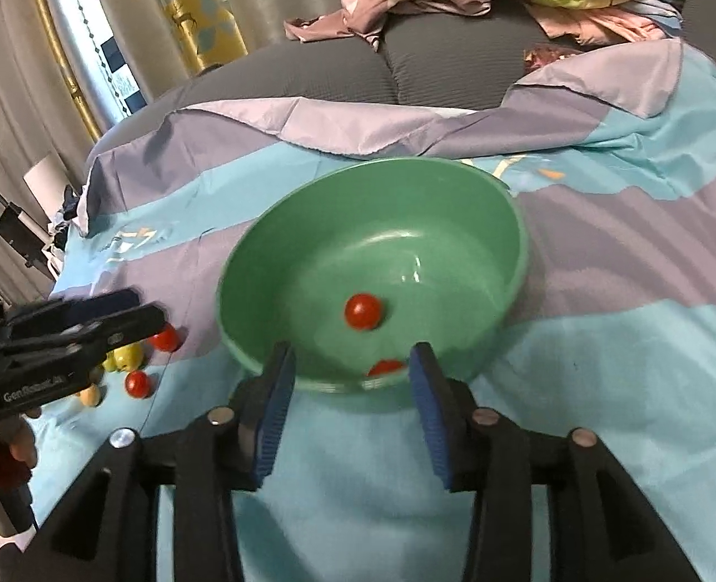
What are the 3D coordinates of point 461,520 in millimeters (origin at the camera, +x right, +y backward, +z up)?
(55, -148, -125)

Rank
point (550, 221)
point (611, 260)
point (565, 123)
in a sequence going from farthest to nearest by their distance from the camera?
point (565, 123)
point (550, 221)
point (611, 260)

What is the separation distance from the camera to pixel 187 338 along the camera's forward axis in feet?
1.005

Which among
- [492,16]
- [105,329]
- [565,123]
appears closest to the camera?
[105,329]

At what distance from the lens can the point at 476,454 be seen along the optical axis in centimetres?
7.0

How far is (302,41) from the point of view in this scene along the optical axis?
0.484 metres

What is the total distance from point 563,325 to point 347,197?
0.206 metres

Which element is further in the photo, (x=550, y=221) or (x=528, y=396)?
(x=550, y=221)

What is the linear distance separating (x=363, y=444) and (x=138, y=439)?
0.511 feet

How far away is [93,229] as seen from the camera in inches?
23.52

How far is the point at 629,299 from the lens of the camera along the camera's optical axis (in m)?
0.204

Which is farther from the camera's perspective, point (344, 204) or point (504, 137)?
point (504, 137)

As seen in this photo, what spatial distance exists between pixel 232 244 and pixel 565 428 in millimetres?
354

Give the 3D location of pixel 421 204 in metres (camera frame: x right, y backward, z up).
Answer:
(0.054, -0.279, 0.072)

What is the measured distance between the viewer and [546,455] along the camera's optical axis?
0.224 ft

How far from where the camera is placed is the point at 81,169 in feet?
3.243

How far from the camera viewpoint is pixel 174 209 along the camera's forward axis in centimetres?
54.8

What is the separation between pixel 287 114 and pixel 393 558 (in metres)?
0.565

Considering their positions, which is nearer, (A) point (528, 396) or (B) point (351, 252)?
(A) point (528, 396)

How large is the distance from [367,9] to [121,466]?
1.978 feet

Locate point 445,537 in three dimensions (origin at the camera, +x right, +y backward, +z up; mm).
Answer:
(46, -143, -133)

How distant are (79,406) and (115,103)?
1113 millimetres

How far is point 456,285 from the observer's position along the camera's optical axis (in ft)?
0.855
